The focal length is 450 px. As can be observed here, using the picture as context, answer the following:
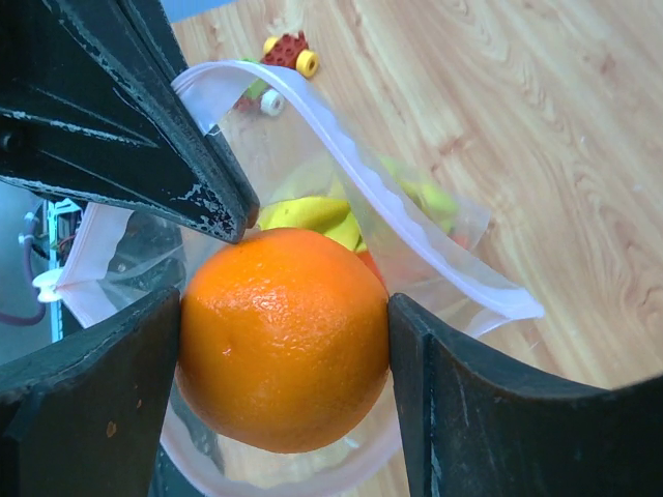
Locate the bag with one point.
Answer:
(405,238)

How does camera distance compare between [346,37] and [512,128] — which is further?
[346,37]

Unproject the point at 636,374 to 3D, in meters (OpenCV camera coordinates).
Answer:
(0.226, 0.093, 0.343)

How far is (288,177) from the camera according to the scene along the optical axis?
44.8cm

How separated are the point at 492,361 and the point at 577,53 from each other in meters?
0.499

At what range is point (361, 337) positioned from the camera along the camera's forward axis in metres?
0.131

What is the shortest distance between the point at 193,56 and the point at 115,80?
487mm

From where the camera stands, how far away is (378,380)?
0.138 metres

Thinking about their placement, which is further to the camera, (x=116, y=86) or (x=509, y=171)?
(x=509, y=171)

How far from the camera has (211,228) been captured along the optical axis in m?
0.135

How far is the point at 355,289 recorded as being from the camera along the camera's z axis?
13.6 cm

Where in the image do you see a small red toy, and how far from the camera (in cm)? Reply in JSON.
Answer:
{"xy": [289, 52], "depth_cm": 48.2}

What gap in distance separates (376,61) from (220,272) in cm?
43.3

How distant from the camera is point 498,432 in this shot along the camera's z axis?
0.212ft

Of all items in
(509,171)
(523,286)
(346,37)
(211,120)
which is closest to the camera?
(211,120)

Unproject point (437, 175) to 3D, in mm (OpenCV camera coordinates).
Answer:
(101, -70, 432)

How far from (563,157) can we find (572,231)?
0.250 feet

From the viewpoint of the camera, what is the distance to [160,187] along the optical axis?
130mm

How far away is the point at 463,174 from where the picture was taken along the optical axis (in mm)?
429
